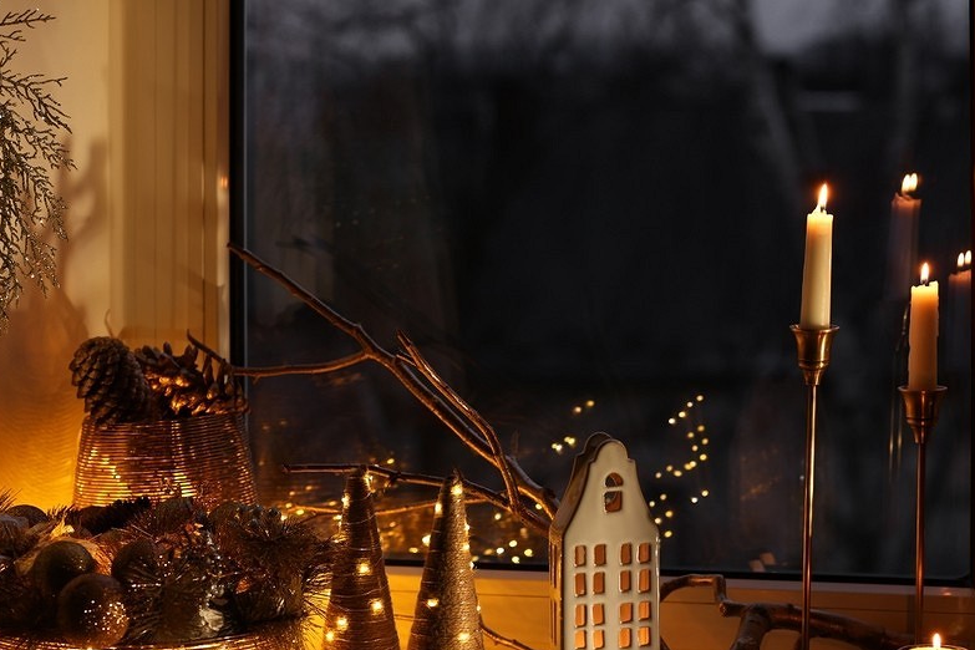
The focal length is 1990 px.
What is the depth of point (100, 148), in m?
1.660
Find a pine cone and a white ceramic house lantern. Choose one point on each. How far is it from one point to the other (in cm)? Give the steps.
Pine cone: at (191, 380), depth ≈ 155.5 cm
White ceramic house lantern: at (604, 600), depth ≈ 139.5 cm
Gap in the image plane ≈ 35.2 cm
Depth gap = 155.5 - 139.5 = 16.0 cm
Total distance = sqrt(gap in the image plane^2 + depth gap^2) = sqrt(35.2^2 + 16.0^2) = 38.7 cm
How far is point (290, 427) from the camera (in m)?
1.709
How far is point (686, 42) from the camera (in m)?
1.623
